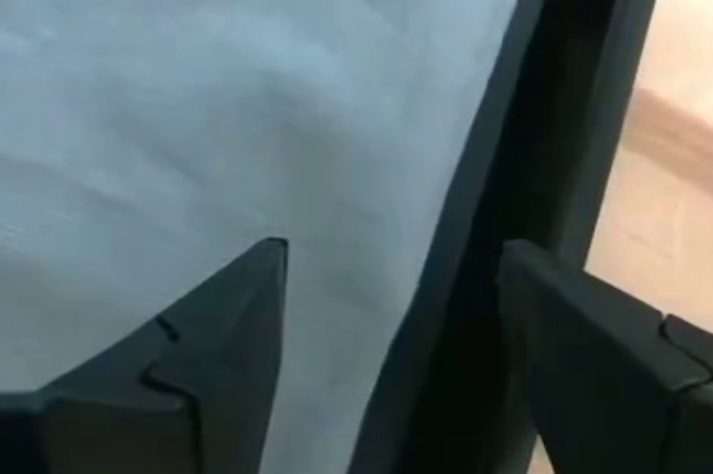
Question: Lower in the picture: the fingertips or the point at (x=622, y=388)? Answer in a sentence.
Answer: In the picture, the point at (x=622, y=388) appears lower than the fingertips.

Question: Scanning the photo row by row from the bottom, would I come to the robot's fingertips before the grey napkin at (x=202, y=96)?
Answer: Yes.

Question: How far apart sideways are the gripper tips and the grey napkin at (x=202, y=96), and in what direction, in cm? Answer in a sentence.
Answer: To line the gripper up with the grey napkin at (x=202, y=96), it needs to move 4.4 centimetres to the left.

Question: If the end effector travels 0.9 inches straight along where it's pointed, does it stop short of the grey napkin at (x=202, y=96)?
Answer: yes

